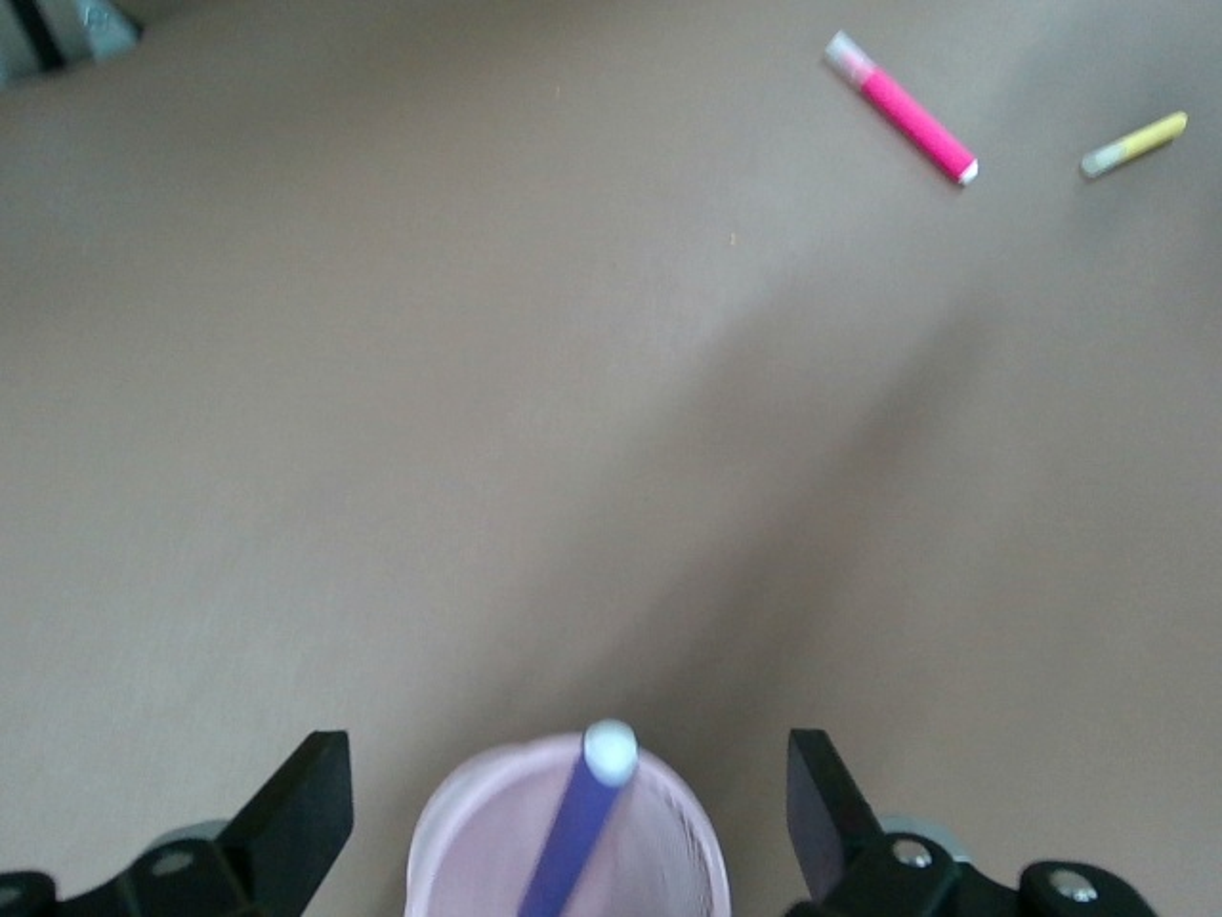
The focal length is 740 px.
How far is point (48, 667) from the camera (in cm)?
26.6
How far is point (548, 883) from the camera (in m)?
0.225
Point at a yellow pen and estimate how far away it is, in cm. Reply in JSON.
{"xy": [1133, 144], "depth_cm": 57.5}
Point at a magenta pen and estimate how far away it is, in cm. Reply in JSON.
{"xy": [913, 119], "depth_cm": 51.1}
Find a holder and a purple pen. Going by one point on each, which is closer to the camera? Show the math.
Holder: pixel (476, 847), depth: about 26.7 cm
Purple pen: pixel (571, 843), depth: about 21.2 cm
Comparison: 21.2 < 26.7
Answer: purple pen
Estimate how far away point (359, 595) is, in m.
0.305
